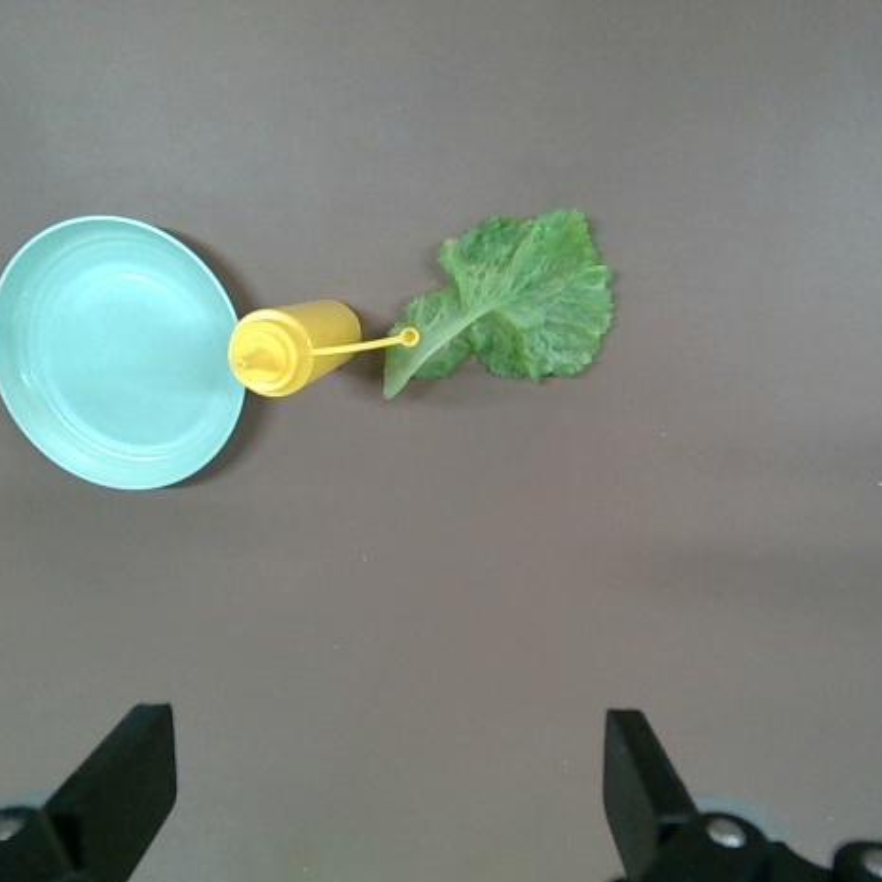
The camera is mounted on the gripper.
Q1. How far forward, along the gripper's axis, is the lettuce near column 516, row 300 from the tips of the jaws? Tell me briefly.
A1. Looks like 0.345 m.

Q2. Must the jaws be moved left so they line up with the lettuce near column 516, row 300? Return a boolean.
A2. false

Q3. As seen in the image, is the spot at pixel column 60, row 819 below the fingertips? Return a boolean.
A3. True.

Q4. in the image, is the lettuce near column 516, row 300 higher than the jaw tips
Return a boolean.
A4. True.

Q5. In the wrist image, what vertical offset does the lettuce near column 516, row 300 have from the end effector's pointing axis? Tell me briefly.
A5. The lettuce near column 516, row 300 is 0.126 m up.

